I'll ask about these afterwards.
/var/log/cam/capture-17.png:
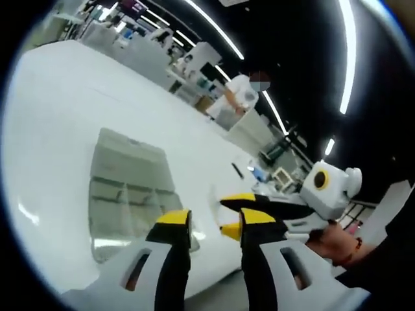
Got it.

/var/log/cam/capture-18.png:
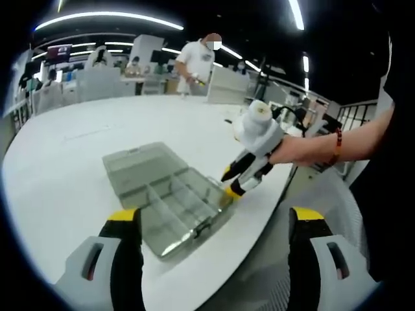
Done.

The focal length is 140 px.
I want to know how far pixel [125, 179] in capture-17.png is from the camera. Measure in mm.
197 mm
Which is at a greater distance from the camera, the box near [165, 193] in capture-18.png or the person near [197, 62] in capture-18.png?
the person
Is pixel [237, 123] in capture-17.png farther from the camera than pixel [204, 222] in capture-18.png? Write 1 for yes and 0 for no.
1
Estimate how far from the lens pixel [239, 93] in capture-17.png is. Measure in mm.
1434 mm
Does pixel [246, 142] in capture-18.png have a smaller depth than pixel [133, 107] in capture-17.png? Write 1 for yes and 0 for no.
1
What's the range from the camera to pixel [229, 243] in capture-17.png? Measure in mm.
296 mm
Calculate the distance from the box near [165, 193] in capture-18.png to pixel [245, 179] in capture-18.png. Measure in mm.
159 mm
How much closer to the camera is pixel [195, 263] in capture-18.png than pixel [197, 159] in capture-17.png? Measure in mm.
381 mm
